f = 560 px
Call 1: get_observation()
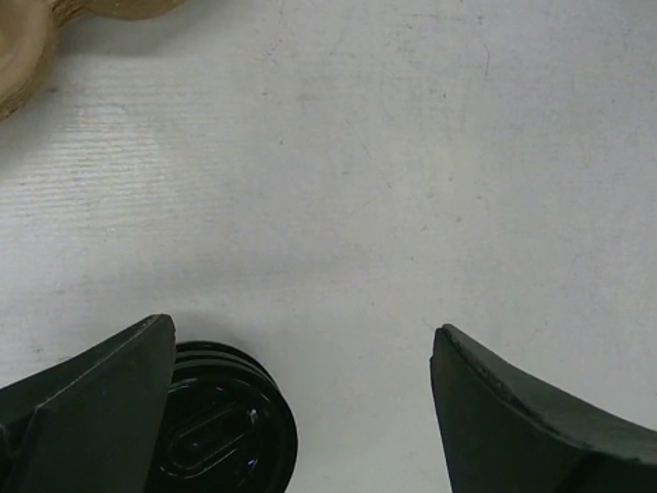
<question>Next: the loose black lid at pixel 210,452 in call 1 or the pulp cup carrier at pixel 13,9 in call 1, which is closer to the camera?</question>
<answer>the pulp cup carrier</answer>
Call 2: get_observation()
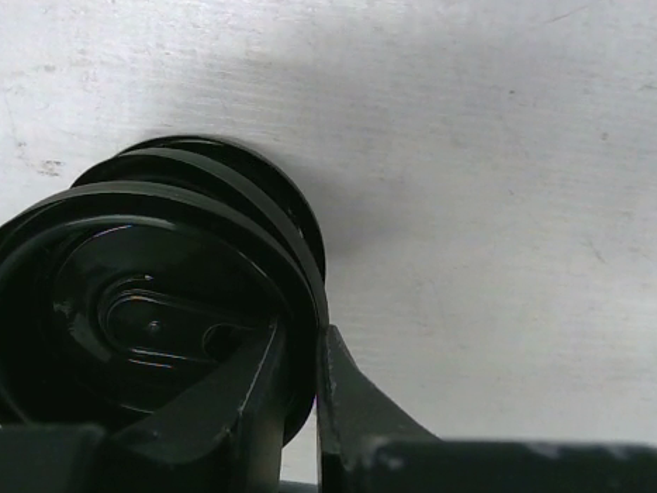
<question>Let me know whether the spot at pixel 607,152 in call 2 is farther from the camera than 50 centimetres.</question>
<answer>no</answer>
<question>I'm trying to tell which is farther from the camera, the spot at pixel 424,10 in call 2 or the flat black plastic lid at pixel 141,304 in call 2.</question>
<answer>the spot at pixel 424,10 in call 2</answer>
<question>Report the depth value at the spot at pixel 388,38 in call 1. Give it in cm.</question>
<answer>32.1 centimetres</answer>
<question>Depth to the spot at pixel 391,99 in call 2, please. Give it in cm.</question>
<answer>19.0 centimetres</answer>
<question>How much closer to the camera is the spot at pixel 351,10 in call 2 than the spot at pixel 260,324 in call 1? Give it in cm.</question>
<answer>12.0 centimetres</answer>
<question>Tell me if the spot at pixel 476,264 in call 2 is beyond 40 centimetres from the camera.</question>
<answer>no</answer>
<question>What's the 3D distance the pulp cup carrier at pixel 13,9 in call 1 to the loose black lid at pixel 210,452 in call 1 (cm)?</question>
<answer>20.1 centimetres</answer>
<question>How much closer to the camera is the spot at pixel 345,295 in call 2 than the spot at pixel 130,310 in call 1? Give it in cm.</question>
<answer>5.8 centimetres</answer>
